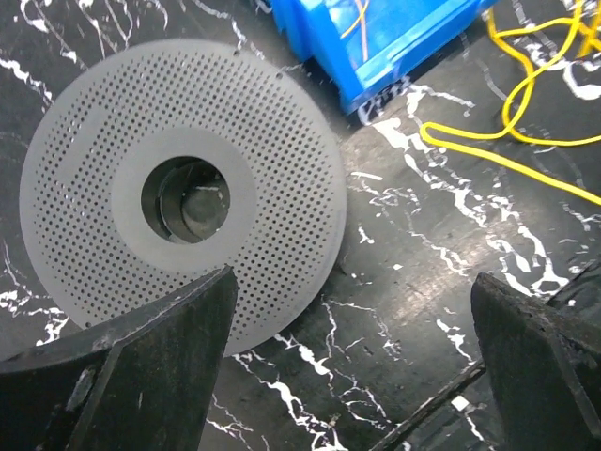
Input: To land on the grey spool, should the blue plastic bin seen at (313, 28) move up or down on screen?
Output: Down
Input: Name the horizontal side of the grey spool, as seen in the picture, where the gripper is.
Output: Right
Input: How should the gripper move laterally to line up with the blue plastic bin seen at (313, 28): to the right or to the left?
Output: Left
